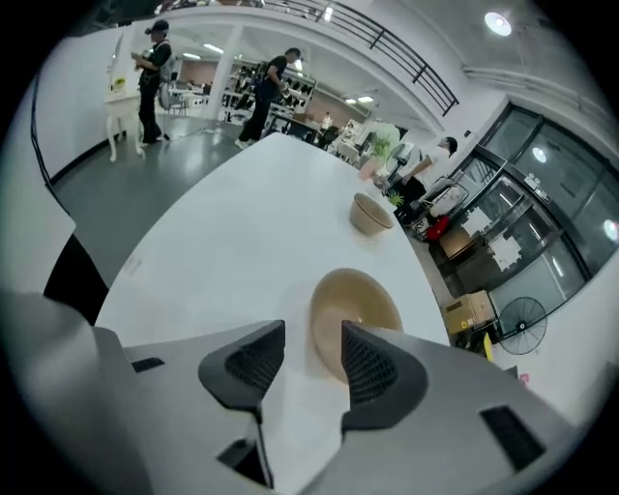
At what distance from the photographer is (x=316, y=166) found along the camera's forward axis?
52.1 cm

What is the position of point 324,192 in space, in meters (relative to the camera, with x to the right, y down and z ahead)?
(0.032, -0.170, 0.412)

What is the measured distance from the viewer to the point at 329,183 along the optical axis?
470 millimetres

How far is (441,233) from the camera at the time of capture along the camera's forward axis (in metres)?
3.025

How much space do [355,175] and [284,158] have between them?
1.311ft

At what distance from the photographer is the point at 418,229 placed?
3121 millimetres

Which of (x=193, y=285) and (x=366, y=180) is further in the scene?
(x=366, y=180)

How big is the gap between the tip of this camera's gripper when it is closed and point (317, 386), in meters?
0.116

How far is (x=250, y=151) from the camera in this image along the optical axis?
397mm

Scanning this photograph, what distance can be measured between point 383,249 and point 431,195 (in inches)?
149.49

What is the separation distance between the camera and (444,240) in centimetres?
291.8

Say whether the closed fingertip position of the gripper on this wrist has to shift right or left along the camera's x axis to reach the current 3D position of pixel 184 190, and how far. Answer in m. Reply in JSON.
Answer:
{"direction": "left", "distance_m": 1.394}

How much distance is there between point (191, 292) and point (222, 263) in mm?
55

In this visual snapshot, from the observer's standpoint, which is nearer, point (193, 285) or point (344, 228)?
point (193, 285)

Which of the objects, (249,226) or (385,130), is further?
(385,130)

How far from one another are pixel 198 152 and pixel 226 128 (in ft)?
5.337

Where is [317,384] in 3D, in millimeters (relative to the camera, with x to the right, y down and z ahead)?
(5, 162, 142)

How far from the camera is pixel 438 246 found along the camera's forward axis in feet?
10.003

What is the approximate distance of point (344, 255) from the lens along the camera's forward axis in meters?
0.291

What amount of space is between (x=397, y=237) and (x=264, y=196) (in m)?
0.424

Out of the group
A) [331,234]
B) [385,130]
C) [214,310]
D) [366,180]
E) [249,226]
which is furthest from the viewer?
[366,180]

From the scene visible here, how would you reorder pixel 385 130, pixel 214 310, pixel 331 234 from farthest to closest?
1. pixel 385 130
2. pixel 331 234
3. pixel 214 310

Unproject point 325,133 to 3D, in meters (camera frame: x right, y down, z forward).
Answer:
(0.318, -3.131, 3.311)

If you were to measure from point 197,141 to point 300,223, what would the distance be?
3.095 meters

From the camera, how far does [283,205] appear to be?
11.98 inches

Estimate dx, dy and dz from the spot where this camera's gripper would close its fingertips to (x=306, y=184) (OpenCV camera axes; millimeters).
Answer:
(-14, -245, 293)

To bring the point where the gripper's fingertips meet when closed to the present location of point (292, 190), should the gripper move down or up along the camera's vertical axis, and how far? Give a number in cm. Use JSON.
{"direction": "up", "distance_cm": 20.3}
